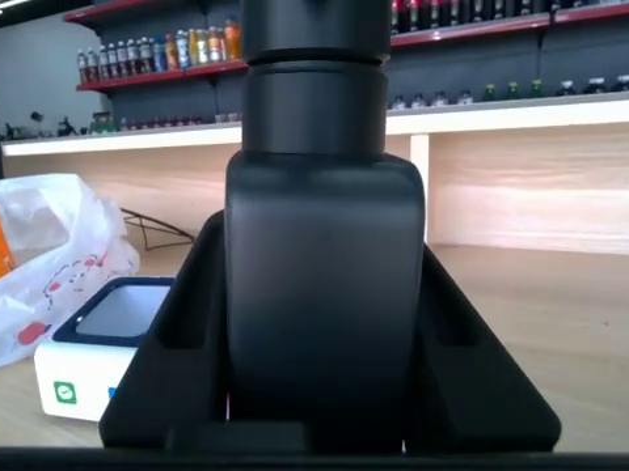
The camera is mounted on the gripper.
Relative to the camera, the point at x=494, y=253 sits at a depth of 515 mm.
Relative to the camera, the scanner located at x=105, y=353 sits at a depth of 274 mm.
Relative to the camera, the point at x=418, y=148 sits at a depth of 451 mm.
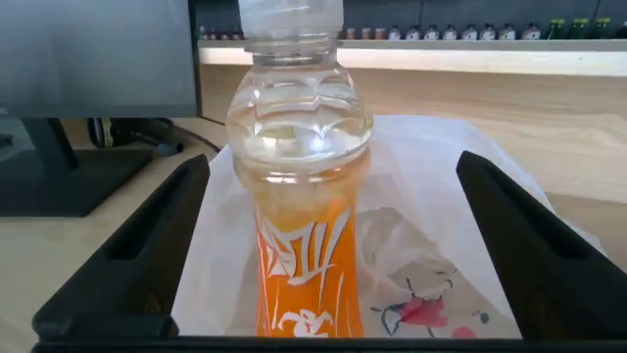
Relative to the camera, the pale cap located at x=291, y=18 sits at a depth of 110 mm.
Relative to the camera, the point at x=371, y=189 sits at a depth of 234 mm.
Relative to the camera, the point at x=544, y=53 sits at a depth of 260 mm.
